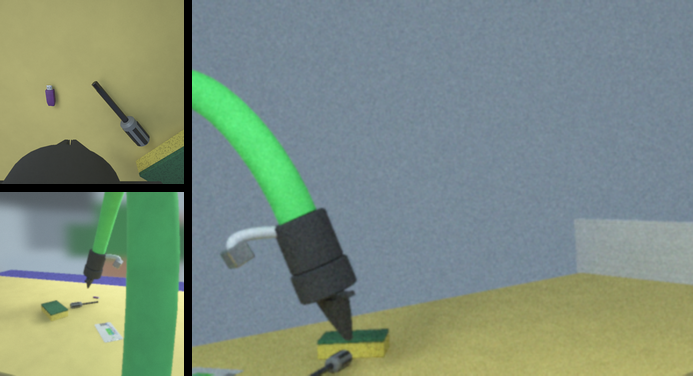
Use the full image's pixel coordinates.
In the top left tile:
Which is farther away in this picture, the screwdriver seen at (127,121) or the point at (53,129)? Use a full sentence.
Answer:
Of the screwdriver seen at (127,121) and the point at (53,129), the one with the larger depth is the point at (53,129).
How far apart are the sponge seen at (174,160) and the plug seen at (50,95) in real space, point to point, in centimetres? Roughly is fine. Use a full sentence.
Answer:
The real-world distance between the sponge seen at (174,160) and the plug seen at (50,95) is approximately 19 centimetres.
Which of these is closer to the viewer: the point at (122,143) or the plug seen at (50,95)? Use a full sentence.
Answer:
From the camera's viewpoint, the closer of the point at (122,143) and the plug seen at (50,95) is the plug seen at (50,95).
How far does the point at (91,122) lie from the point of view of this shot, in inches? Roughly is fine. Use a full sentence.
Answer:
The z-distance from the camera to the point at (91,122) is 8 inches.
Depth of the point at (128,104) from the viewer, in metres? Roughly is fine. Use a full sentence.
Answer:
From where the picture was taken, the point at (128,104) is about 0.19 metres away.
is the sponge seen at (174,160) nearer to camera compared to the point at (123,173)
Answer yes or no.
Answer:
Yes
